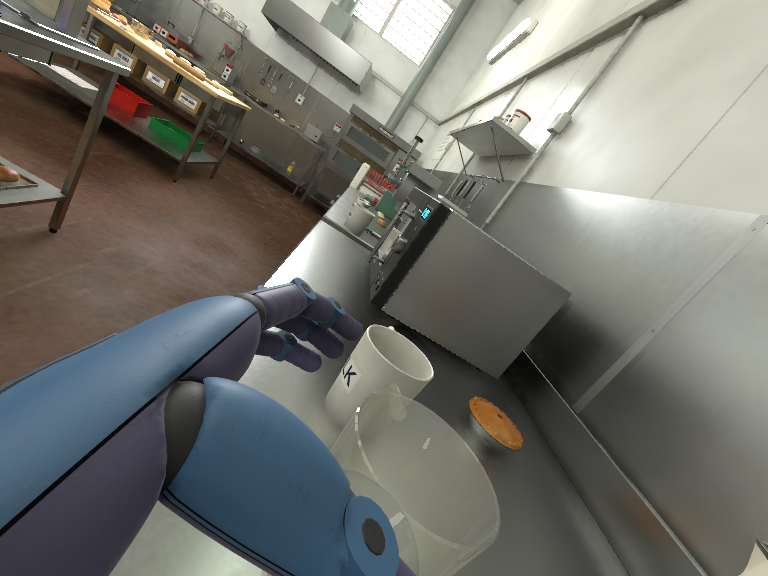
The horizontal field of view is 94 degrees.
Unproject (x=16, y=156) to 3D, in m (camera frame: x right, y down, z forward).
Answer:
(-2.234, -0.799, 2.178)

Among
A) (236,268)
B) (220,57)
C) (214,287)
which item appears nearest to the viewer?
(214,287)

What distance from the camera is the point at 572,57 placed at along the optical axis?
208.6cm

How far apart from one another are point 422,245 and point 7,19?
1466mm

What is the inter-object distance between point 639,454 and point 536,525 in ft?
0.890

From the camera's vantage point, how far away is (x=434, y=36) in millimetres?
5840

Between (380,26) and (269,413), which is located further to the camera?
(380,26)

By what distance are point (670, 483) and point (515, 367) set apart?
1.501ft

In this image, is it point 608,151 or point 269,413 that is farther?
point 608,151

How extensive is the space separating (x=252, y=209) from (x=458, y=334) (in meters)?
3.717

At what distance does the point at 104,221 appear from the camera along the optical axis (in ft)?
7.051

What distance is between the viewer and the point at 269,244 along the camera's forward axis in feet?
11.268

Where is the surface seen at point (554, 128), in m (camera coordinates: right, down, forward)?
(0.778, -0.728, 1.635)

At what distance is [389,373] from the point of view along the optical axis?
39.8 centimetres

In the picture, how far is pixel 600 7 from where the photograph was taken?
2132mm

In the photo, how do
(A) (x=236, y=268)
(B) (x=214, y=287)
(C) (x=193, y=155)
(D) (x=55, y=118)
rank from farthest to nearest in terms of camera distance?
(C) (x=193, y=155), (D) (x=55, y=118), (A) (x=236, y=268), (B) (x=214, y=287)

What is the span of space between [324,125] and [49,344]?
5685 millimetres

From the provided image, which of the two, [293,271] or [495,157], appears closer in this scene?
[293,271]

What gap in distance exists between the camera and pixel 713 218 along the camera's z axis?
0.751 meters

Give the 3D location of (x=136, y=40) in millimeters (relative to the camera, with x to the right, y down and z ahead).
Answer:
(-2020, -2020, 2925)

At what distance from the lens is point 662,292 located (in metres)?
0.761

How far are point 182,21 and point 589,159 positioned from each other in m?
6.846

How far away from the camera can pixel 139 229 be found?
2303 millimetres
